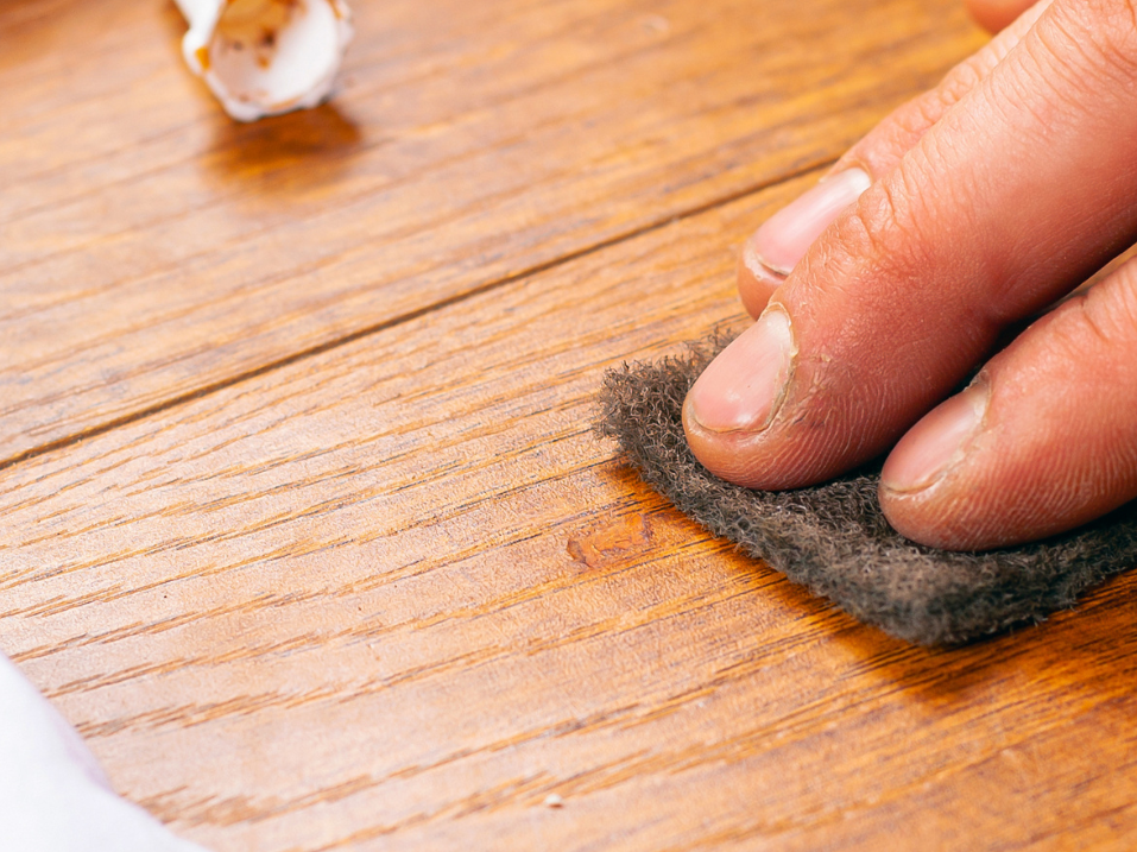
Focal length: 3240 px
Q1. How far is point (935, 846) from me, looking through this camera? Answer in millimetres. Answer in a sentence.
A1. Point (935, 846) appears at a camera distance of 304 mm.

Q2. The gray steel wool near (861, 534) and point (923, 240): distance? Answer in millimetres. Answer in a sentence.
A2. A straight line from the gray steel wool near (861, 534) to point (923, 240) would be 31 mm long.

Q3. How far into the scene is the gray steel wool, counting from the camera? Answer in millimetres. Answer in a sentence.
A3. The gray steel wool lies at roughly 329 mm from the camera.

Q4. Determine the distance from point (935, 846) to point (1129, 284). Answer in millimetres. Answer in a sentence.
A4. Point (935, 846) and point (1129, 284) sit about 63 mm from each other.

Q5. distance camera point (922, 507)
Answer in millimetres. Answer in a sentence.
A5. Along the camera's viewing axis, point (922, 507) is 328 mm out.

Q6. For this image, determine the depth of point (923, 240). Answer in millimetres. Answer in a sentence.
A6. From the viewpoint of this photo, point (923, 240) is 333 mm away.

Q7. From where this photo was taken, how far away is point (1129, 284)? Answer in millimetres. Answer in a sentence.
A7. Along the camera's viewing axis, point (1129, 284) is 329 mm out.

